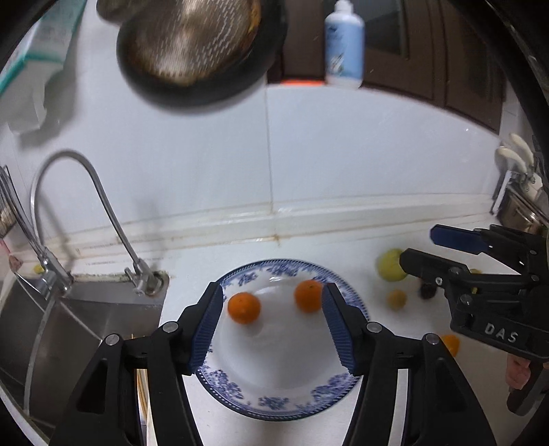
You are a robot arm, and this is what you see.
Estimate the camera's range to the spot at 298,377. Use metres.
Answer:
Depth: 0.186 metres.
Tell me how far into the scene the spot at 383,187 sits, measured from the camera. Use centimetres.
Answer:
It's about 34.6 centimetres away.
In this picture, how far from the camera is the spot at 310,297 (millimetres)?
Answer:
Around 239 millimetres.
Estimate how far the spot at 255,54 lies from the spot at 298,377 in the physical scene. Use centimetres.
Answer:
Best guess: 36.1 centimetres.
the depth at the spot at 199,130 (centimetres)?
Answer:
About 25.7 centimetres.
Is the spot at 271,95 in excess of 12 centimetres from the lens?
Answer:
Yes
